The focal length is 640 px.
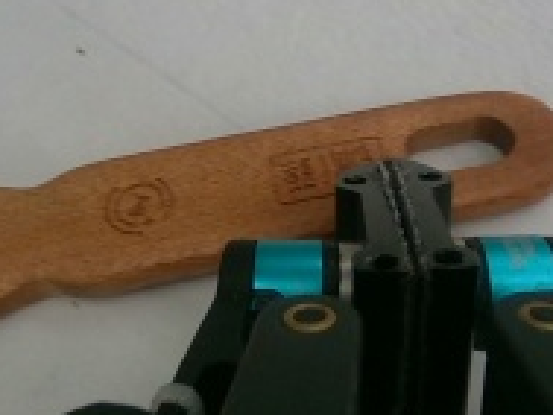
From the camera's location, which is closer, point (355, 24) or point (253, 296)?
point (253, 296)

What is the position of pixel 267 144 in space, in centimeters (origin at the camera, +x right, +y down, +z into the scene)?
(-0.1, -1.0, 10.6)

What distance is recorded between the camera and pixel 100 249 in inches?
4.40

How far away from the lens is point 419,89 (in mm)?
126

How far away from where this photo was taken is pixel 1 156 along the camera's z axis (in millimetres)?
129

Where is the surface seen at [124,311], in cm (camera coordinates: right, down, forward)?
(-2.5, 1.7, 11.0)

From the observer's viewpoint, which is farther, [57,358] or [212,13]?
[212,13]

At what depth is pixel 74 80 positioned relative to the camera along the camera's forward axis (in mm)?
138

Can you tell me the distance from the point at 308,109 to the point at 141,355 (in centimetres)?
5.6

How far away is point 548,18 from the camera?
13.2 centimetres

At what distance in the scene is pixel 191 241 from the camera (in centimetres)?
10.4

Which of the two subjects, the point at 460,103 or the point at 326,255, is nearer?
the point at 326,255

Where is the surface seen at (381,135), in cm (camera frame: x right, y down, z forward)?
(1.8, -1.2, 10.6)

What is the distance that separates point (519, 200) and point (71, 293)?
78 mm

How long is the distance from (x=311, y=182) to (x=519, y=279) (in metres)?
0.041

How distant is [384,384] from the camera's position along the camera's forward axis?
7.1 cm

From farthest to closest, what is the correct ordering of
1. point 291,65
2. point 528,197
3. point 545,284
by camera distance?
point 291,65
point 528,197
point 545,284

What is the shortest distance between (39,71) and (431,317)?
0.106m

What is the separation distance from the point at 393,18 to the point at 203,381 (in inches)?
3.90

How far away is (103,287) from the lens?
11.0cm

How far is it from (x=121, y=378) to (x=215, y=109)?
5.5 cm

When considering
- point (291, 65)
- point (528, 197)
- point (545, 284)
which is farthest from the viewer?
point (291, 65)

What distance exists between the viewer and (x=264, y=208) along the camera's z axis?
0.103 m
